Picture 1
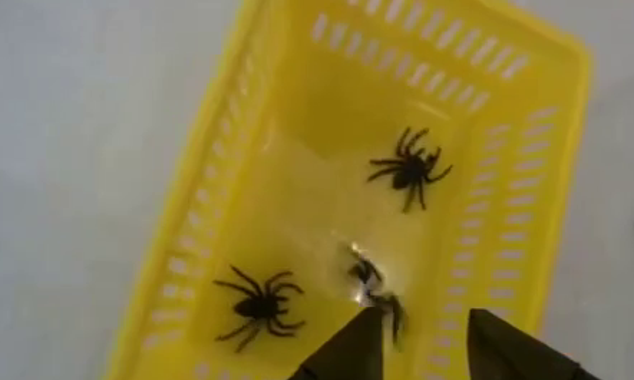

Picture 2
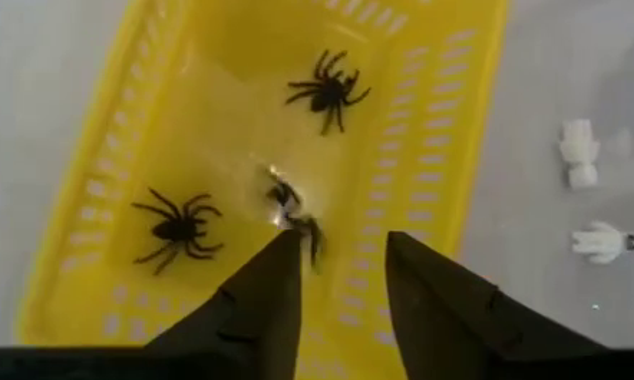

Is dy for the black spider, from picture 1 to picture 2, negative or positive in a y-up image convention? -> Positive.
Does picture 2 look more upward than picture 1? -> No.
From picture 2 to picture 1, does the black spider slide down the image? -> Yes.
